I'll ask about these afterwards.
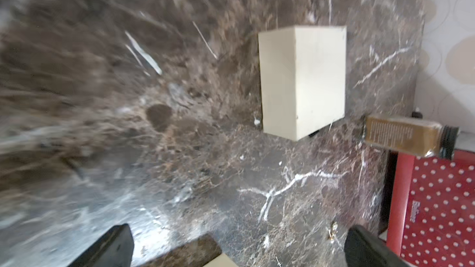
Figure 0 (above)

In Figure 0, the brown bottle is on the right.
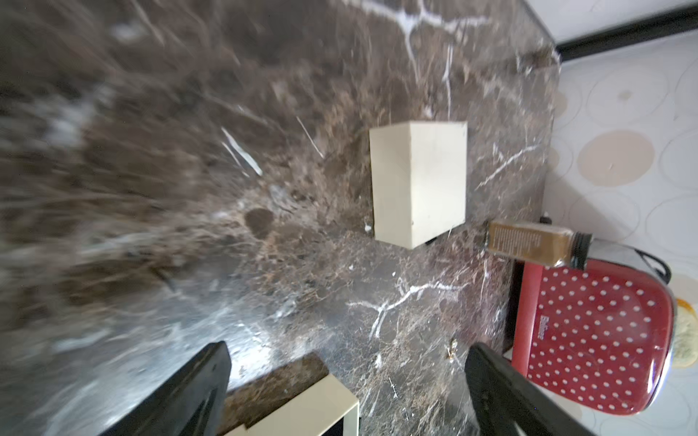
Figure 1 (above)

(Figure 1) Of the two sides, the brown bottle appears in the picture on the right.
